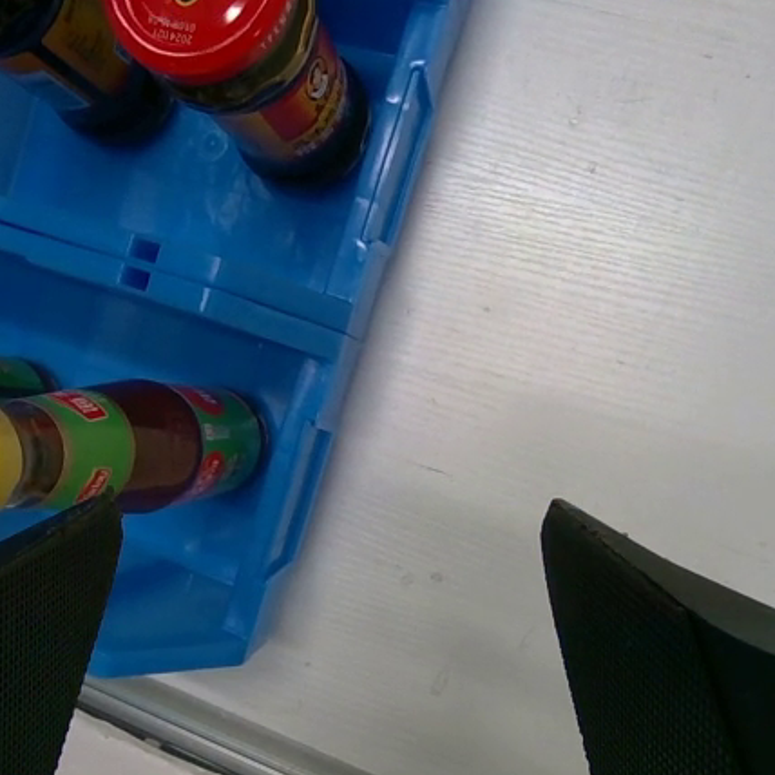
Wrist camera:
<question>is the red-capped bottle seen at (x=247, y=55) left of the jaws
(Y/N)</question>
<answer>Y</answer>
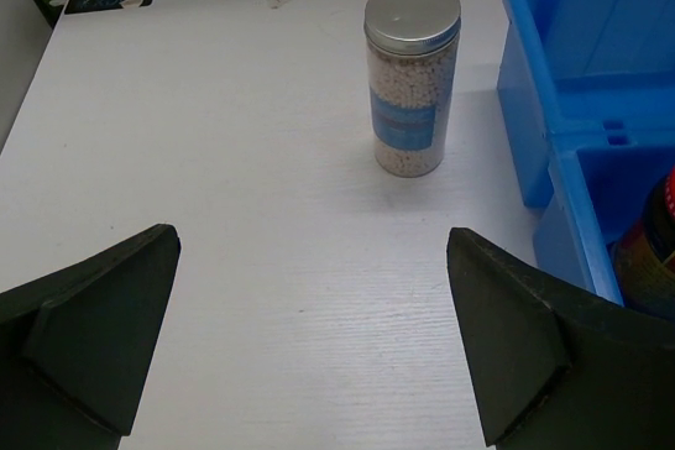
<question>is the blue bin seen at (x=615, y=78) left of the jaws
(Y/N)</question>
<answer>N</answer>
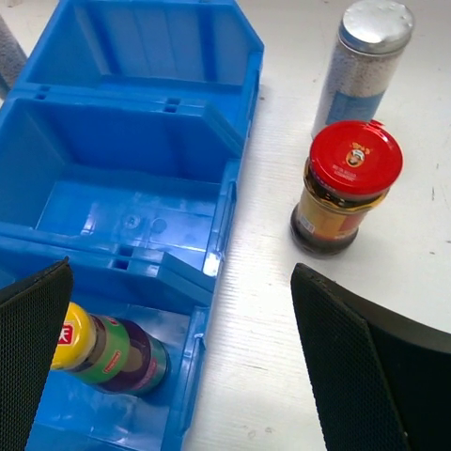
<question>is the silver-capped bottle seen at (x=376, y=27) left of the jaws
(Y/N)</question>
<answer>N</answer>
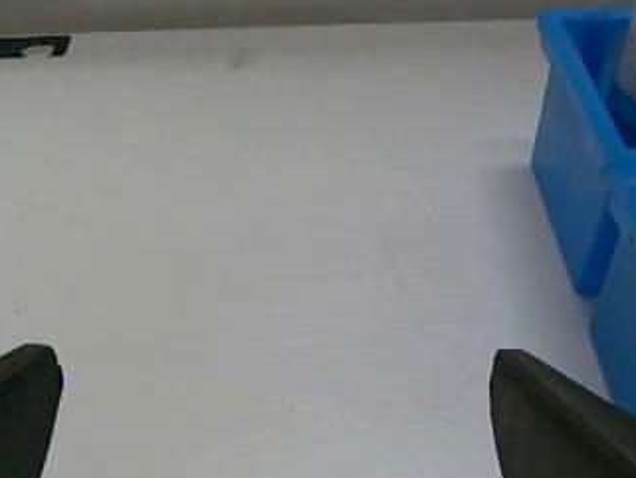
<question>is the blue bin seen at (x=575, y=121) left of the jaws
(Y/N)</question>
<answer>N</answer>
